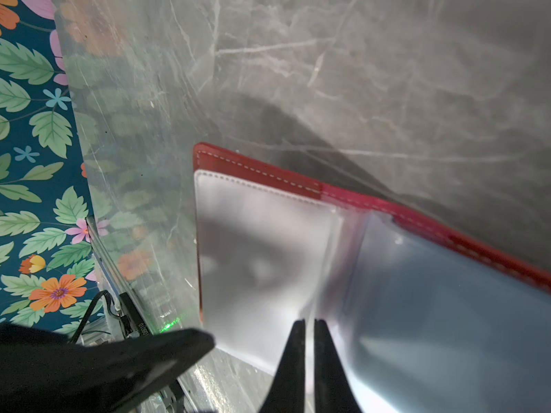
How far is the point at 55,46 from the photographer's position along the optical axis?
1.370 feet

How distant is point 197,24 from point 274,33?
5.9 centimetres

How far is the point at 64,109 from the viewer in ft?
1.502

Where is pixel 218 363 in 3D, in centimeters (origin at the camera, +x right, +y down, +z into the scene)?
(-4.8, 13.0, 21.8)

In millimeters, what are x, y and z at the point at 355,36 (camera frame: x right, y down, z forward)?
(25, -50, 68)

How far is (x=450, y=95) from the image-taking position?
5.4 centimetres

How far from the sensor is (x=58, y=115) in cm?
45.7

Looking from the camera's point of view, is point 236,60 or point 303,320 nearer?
point 303,320

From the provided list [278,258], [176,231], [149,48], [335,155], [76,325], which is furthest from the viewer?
[76,325]

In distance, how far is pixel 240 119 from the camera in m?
0.118

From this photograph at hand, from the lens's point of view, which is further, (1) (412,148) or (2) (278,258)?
(2) (278,258)

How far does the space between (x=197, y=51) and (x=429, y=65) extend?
4.74 inches

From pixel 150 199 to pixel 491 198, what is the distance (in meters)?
0.260

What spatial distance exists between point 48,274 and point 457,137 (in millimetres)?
731

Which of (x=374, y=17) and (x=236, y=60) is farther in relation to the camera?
(x=236, y=60)

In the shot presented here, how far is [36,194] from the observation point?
48.9 cm

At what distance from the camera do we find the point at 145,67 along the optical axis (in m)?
0.182

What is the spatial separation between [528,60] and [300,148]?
0.069 meters

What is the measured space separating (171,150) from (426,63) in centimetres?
17.2

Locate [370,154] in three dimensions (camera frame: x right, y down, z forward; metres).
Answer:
(0.032, -0.016, 0.073)

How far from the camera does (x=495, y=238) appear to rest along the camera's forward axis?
54 mm

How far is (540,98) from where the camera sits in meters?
0.043

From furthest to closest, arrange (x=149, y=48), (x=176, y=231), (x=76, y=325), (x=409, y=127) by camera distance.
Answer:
(x=76, y=325)
(x=176, y=231)
(x=149, y=48)
(x=409, y=127)
